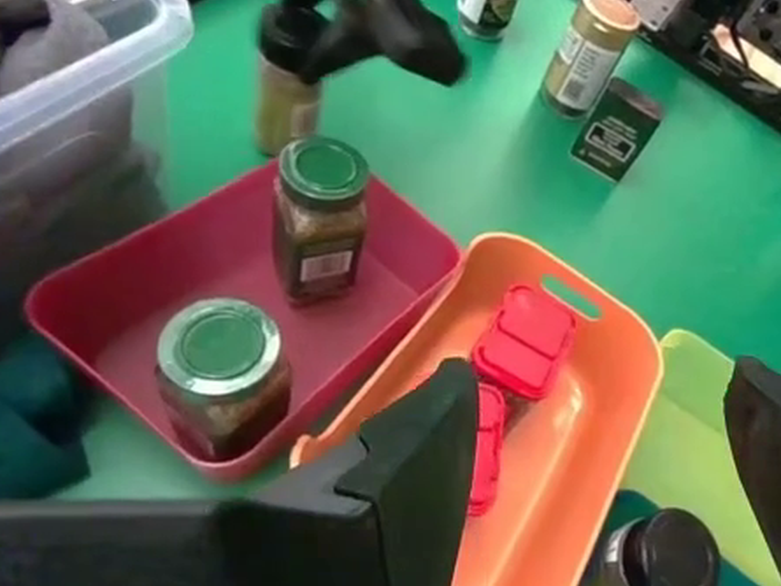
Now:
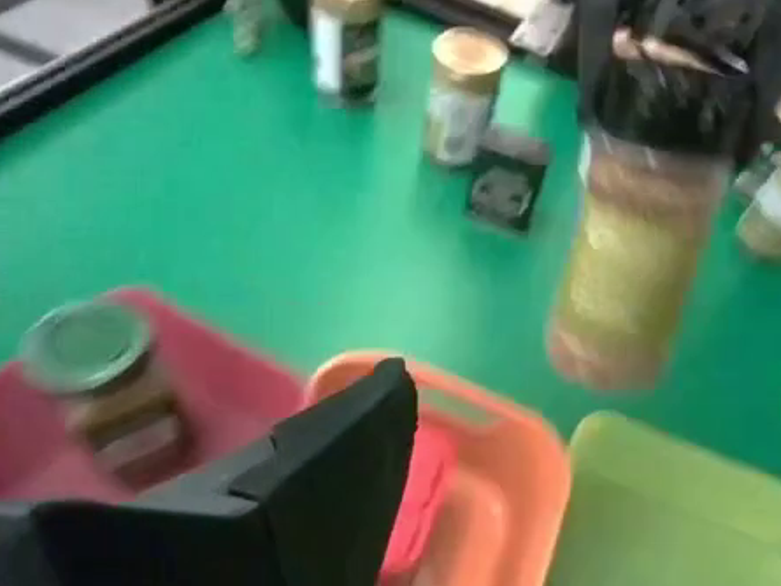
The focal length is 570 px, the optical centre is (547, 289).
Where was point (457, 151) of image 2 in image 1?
[575, 96]
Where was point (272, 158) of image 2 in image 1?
hidden
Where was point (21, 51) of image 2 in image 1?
out of view
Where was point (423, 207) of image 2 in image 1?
[537, 139]
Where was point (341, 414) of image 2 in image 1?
on the gripper
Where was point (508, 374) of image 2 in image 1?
hidden
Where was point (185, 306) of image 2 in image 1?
hidden
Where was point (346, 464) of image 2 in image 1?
on the gripper
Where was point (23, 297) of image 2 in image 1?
[214, 136]
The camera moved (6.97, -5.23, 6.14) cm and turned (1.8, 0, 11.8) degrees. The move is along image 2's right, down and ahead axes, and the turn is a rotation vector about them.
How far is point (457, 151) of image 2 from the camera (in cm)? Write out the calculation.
Match in image 1: (575, 96)
Lens distortion: small
Corrected for the turn = (575, 96) rotated by (-1.8, 0, -11.8) degrees = (537, 114)
Shift in x = 537 - 457 = 80 px
Pixels from centre = 537 - 547 = -10 px
Depth = (focal length * move right - pixels from centre * move ahead) / shift = (570 * 6.97 - (-10) * 6.14) / 80 = (3972.9 - (-61.4)) / 80 = 4034.3 / 80 = 50.4 cm
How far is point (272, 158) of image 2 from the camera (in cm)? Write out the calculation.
Match in image 1: hidden, so can't triangulate
Depth by eye ≈ 48.5 cm
